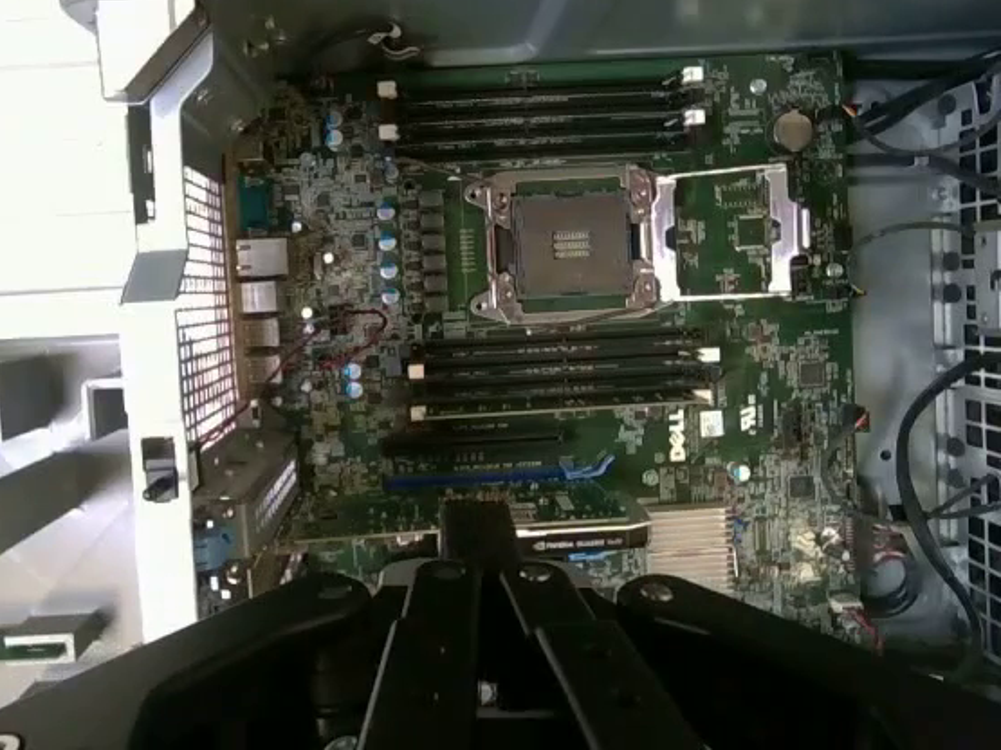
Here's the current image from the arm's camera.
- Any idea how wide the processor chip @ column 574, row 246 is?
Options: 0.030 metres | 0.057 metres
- 0.057 metres
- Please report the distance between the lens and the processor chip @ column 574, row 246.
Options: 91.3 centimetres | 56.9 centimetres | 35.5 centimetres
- 35.5 centimetres
